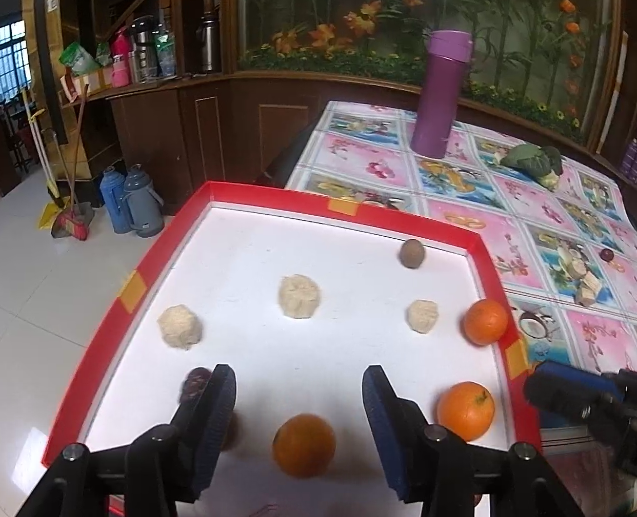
the spot at pixel column 518, row 231 to the orange at column 303, row 446 dist ... 362 mm.
camera-to-orange at column 303, row 446 distance ... 118 mm.
how much farther the spot at pixel column 550, row 446 is than the spot at pixel column 87, row 455 ... 92 mm.
nearer to lens (the spot at pixel column 96, row 275 / the tray at column 97, row 354) ... The tray at column 97, row 354.
